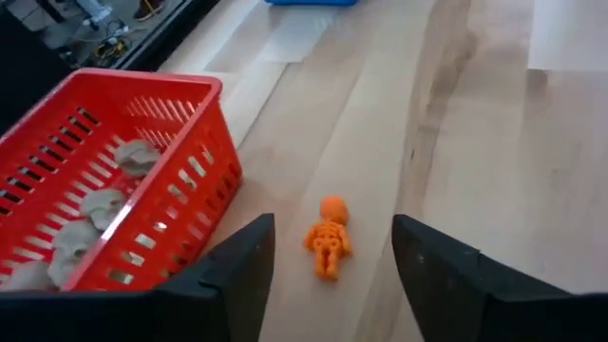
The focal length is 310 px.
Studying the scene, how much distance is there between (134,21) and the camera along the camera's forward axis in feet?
8.356

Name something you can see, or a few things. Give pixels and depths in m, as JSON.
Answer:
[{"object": "orange skeleton", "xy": [327, 244], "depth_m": 0.125}]

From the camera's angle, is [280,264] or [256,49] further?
[256,49]

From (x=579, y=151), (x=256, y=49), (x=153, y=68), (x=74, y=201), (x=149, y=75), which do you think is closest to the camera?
(x=579, y=151)

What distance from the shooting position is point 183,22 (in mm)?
285

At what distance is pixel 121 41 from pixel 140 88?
2.783m

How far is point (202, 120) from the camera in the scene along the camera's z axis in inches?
4.83

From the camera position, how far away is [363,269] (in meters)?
0.126

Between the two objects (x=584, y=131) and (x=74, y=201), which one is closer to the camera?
(x=584, y=131)

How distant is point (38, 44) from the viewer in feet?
6.211

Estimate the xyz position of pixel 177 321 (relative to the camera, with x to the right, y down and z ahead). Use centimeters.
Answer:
(-1.8, 2.0, 4.2)

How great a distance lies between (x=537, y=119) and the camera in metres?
0.142

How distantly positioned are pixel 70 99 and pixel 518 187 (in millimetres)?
230

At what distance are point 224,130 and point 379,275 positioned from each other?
0.300 feet

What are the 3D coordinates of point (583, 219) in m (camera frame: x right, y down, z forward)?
(0.103, 0.017, 0.113)

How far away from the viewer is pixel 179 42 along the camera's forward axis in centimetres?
28.3

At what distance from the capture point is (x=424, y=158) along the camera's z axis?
0.482 ft

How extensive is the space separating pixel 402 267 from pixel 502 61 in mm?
137
